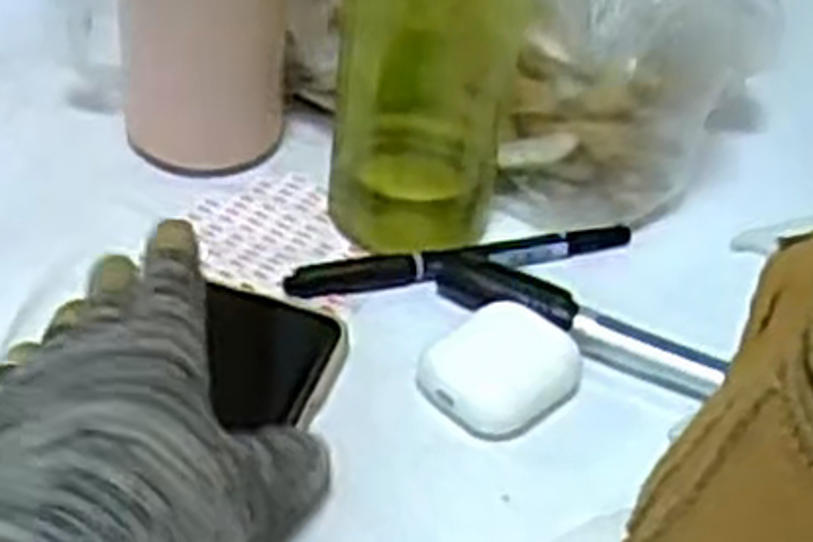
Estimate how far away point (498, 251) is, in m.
0.533
